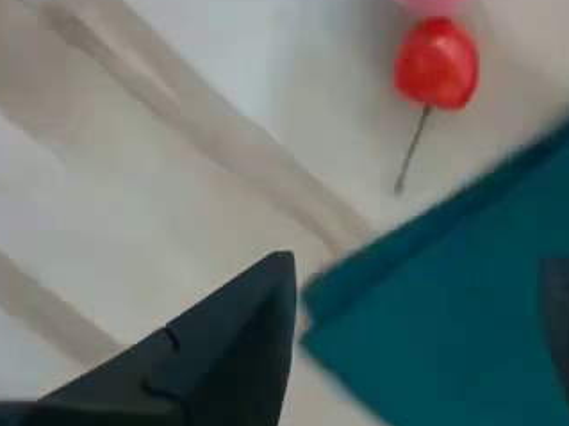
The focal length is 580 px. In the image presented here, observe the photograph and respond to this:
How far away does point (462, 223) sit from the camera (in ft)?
0.572

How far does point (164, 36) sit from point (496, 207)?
0.114 m

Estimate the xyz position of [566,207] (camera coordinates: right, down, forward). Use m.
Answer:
(0.084, -0.001, 0.164)

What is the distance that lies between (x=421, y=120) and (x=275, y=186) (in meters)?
0.052

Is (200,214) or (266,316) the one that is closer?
(266,316)

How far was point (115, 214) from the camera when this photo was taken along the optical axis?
8.29 inches

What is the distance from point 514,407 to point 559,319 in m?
0.117

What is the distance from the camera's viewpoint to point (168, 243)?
21.0cm

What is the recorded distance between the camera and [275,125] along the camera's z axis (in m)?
0.186

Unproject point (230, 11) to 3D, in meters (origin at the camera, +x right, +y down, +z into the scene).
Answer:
(-0.016, -0.061, 0.176)

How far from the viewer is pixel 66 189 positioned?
8.31 inches

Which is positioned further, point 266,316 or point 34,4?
point 34,4

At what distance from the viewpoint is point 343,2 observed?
0.168 meters

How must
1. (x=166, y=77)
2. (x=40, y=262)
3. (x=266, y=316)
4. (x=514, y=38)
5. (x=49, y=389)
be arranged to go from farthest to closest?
(x=49, y=389)
(x=40, y=262)
(x=166, y=77)
(x=514, y=38)
(x=266, y=316)

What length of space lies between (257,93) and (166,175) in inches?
1.68

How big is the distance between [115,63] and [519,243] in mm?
139

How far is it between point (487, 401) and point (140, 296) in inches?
5.04

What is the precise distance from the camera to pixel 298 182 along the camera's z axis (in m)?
0.191

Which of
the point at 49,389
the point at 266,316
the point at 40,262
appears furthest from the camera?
the point at 49,389

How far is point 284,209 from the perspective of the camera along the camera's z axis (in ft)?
0.643

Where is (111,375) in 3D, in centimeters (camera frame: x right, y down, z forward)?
(-1.8, 1.7, 6.6)

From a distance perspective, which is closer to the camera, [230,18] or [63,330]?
[230,18]

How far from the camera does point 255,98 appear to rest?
0.184 m
